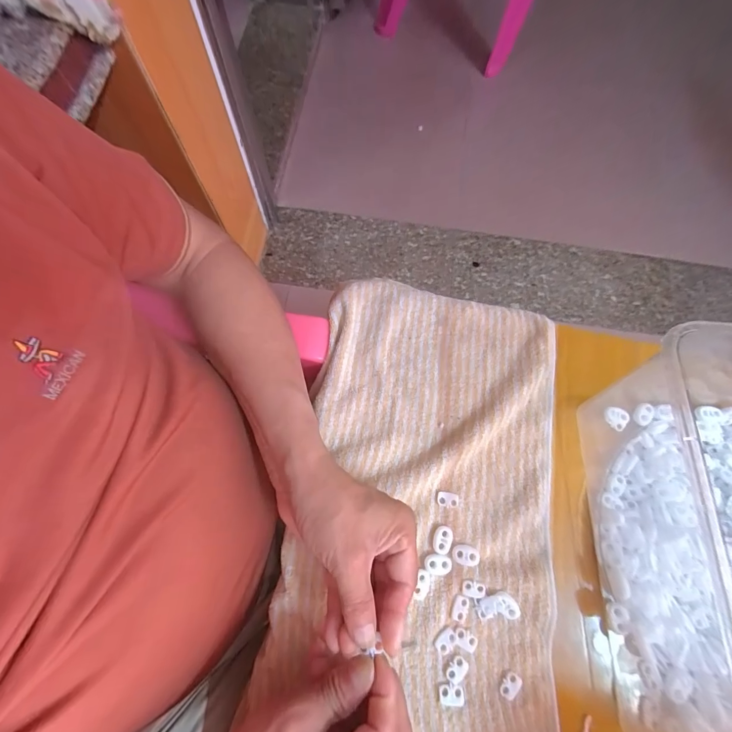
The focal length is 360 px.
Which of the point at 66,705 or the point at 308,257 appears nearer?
the point at 66,705

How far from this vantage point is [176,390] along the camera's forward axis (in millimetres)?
263

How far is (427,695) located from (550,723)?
9.7cm

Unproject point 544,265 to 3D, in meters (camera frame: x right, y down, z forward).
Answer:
(0.508, -0.286, 1.019)

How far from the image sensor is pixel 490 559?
30.5 cm

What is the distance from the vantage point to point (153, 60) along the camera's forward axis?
1.441 feet

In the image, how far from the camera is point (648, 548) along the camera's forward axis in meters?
0.29

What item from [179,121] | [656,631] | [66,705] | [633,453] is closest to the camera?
[66,705]

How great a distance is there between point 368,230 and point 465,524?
2.869 ft

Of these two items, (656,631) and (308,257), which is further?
(308,257)

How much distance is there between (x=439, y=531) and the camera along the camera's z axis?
1.007 ft

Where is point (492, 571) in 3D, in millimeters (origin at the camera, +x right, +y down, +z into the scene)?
(106, 172, 298)

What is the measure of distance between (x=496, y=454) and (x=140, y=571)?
28.7 centimetres

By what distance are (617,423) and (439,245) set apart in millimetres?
779

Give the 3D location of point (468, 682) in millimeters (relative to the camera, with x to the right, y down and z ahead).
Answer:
(80, 247, 278)

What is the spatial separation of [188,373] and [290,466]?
0.11 metres

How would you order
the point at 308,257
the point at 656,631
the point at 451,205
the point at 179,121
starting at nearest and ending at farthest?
the point at 656,631
the point at 179,121
the point at 308,257
the point at 451,205

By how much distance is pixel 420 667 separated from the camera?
0.921ft

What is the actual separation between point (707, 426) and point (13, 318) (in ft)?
1.71

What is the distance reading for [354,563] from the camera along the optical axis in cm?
22.6

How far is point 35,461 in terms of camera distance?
0.590 ft

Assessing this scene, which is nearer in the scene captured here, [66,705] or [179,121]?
[66,705]

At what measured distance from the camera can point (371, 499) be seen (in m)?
0.25
